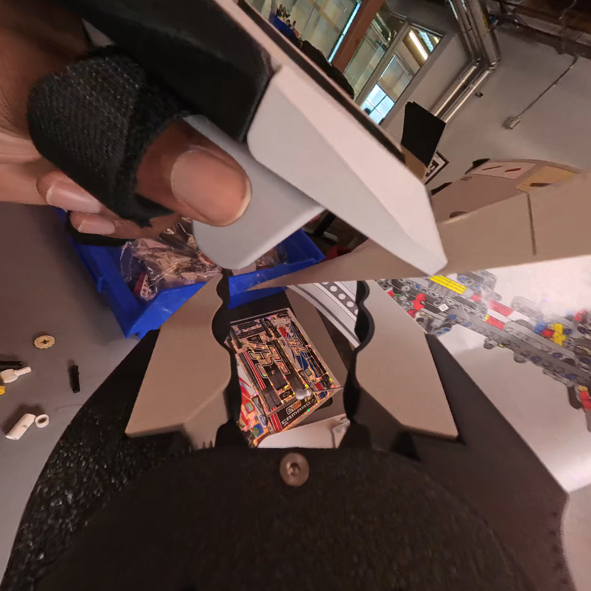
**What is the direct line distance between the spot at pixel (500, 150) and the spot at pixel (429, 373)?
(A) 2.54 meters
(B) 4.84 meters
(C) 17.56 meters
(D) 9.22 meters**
(B)

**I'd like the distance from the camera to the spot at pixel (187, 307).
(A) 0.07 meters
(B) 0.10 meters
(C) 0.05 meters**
(B)

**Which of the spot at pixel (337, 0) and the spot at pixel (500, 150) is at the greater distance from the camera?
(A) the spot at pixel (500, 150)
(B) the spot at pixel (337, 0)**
(B)

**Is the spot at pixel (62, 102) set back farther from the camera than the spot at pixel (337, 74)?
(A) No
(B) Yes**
(A)

